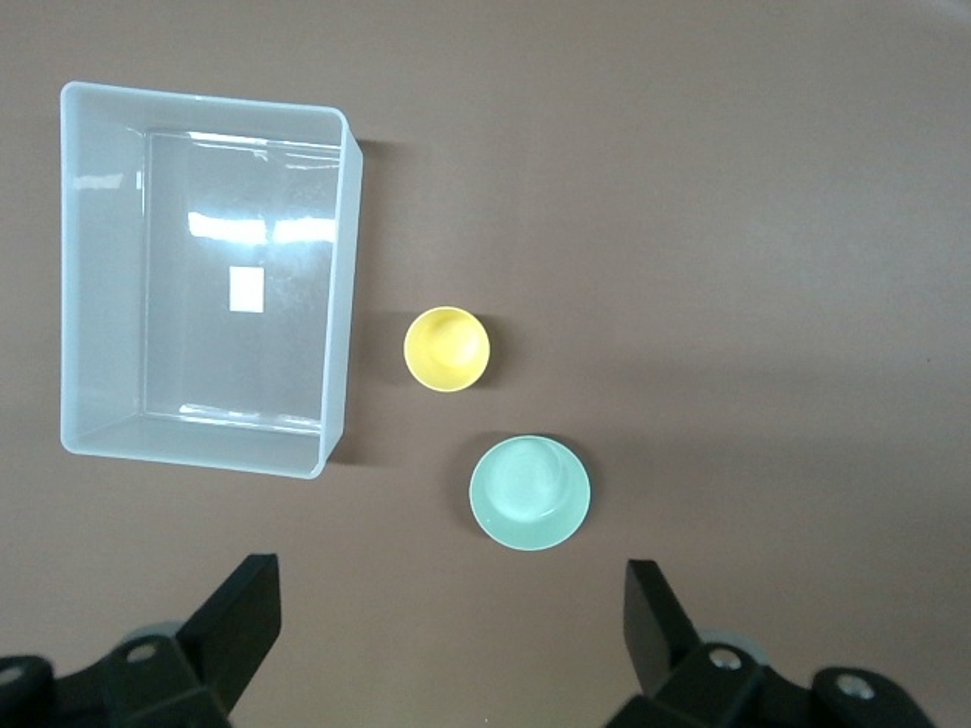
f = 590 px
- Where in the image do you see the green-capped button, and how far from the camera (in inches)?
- I can't see the green-capped button here.
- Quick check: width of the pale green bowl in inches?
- Roughly 5 inches.
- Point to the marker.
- I can't spot any marker.
